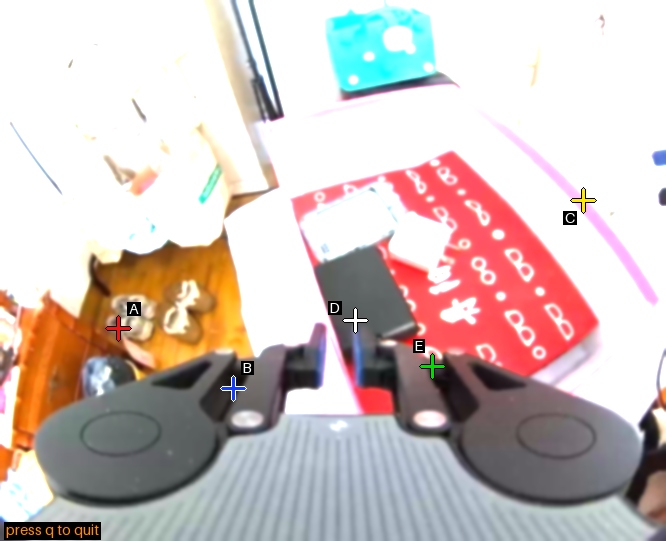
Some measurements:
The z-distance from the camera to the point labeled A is 982 mm.
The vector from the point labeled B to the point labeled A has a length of 1248 mm.
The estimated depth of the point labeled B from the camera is 82 mm.
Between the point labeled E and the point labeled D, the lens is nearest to the point labeled E.
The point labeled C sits 173 mm from the camera.
